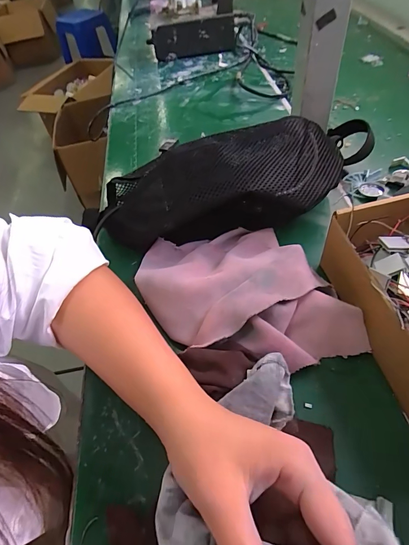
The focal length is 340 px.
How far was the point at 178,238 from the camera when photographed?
0.355 metres

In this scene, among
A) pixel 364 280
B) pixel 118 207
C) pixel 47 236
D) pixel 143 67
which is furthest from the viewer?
pixel 143 67

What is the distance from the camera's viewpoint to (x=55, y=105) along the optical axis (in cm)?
193.4

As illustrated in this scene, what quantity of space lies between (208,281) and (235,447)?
146 millimetres

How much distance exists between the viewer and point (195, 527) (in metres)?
0.171

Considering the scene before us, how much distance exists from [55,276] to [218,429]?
0.557 ft

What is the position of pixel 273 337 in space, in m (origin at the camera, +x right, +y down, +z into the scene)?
(0.053, 0.051, 0.263)

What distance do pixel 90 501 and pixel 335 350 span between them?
0.703 ft

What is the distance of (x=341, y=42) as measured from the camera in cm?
36.6

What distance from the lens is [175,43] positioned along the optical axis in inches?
28.84

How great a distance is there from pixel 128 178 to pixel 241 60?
0.511 metres

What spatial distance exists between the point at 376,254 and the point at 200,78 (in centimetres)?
56.0

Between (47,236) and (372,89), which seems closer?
(47,236)

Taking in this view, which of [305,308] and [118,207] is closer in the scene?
[305,308]

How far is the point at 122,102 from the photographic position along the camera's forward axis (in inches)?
25.29

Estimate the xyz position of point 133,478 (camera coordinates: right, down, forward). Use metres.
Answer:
(-0.051, 0.146, 0.242)

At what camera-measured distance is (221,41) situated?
2.454 feet

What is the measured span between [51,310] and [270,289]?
0.172 meters

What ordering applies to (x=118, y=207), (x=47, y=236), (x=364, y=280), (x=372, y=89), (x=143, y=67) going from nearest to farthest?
(x=364, y=280)
(x=47, y=236)
(x=118, y=207)
(x=372, y=89)
(x=143, y=67)

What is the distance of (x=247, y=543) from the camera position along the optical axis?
0.148 meters

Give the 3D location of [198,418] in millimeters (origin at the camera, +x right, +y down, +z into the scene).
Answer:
(-3, 84, 195)

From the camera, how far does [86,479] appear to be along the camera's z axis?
244 mm

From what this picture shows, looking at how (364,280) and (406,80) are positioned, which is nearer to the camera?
(364,280)
